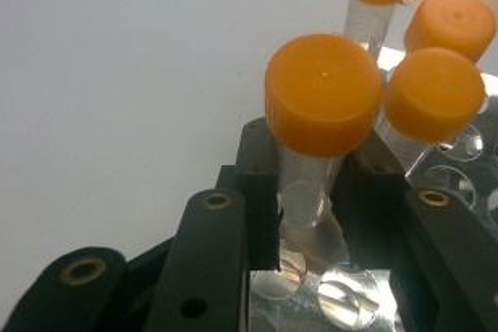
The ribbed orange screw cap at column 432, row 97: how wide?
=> 2.0 centimetres
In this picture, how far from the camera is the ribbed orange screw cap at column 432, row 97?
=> 7.7 centimetres
